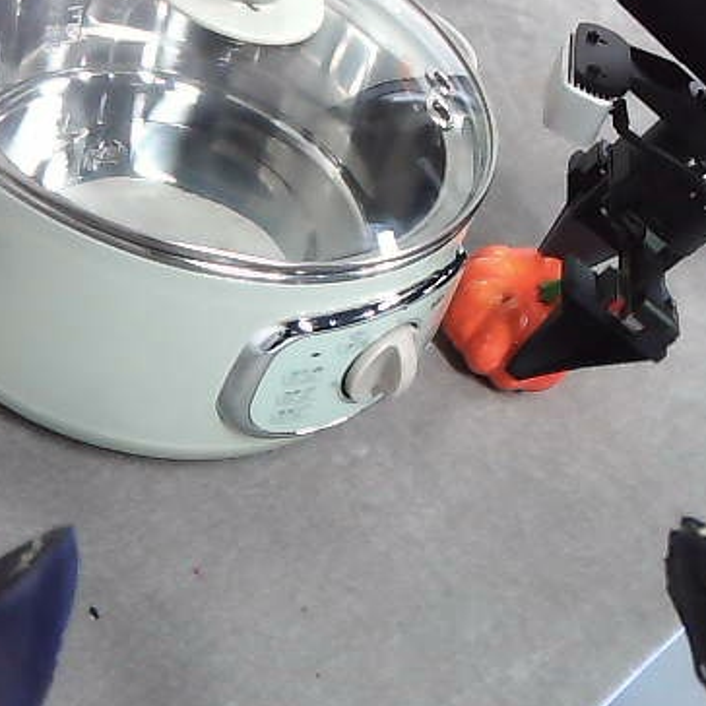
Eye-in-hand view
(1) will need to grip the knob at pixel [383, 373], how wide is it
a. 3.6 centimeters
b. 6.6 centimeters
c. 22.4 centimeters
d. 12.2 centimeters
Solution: a. 3.6 centimeters
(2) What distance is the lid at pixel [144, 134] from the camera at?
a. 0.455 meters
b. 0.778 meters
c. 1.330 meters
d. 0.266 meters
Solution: a. 0.455 meters
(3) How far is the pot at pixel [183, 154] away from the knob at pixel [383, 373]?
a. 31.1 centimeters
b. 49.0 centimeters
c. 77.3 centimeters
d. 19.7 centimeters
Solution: d. 19.7 centimeters
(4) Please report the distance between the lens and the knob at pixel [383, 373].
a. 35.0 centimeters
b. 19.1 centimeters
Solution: a. 35.0 centimeters
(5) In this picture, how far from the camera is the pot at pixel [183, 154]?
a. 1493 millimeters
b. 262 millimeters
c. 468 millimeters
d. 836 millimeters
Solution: c. 468 millimeters
